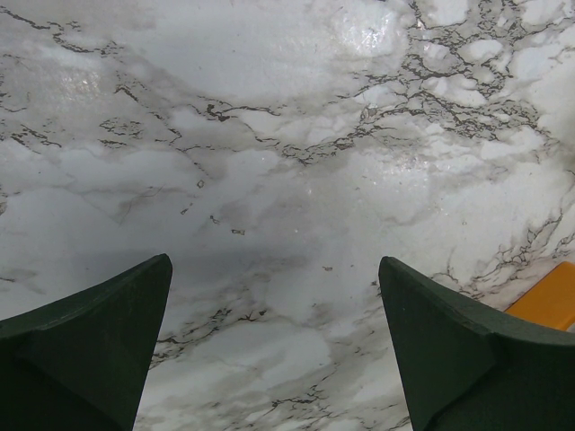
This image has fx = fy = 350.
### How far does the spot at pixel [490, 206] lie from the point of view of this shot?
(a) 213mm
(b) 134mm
a

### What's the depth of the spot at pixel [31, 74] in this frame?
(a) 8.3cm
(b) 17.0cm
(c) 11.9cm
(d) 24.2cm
c

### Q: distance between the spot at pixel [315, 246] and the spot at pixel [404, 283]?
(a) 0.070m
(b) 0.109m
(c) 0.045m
a

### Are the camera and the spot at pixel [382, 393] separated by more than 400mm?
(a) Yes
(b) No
b

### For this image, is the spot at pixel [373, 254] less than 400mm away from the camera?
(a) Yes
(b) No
a

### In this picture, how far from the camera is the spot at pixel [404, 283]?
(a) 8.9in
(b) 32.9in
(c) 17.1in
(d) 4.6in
d

